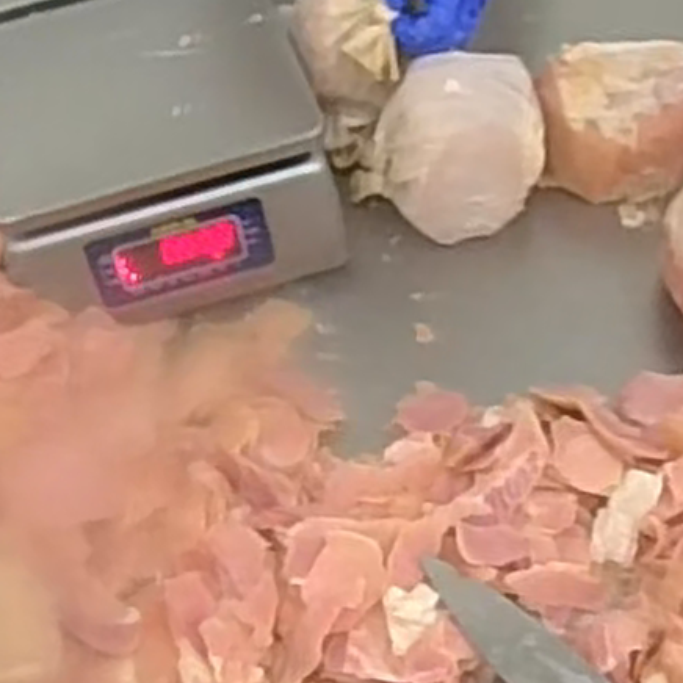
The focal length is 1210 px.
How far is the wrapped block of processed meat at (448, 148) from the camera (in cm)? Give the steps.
Edge pixels: (352, 175), (541, 175)
Physical span ≈ 13.4 cm
Apparent span = 541 − 352 = 189 px
Depth = focal length × physical span ÷ apparent span = 1210 × 13.4 ÷ 189 = 85.8 cm
